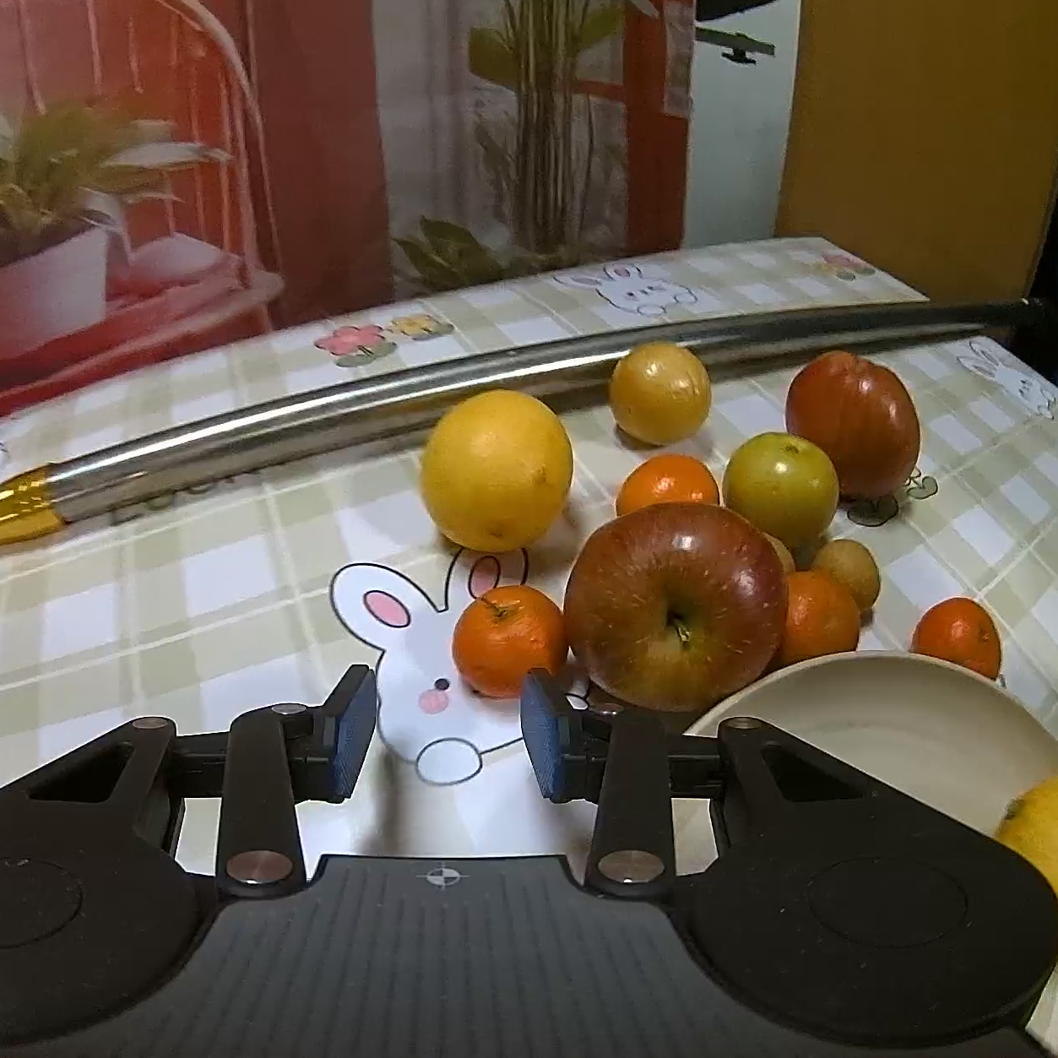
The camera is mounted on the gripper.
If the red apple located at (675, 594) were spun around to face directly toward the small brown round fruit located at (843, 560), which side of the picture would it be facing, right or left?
right

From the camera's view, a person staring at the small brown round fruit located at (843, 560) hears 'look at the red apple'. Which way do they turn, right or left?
left

